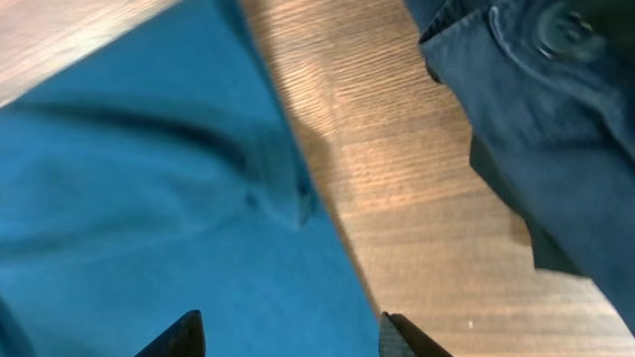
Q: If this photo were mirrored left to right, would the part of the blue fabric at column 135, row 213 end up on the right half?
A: yes
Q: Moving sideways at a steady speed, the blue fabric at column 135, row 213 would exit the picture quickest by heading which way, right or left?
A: left
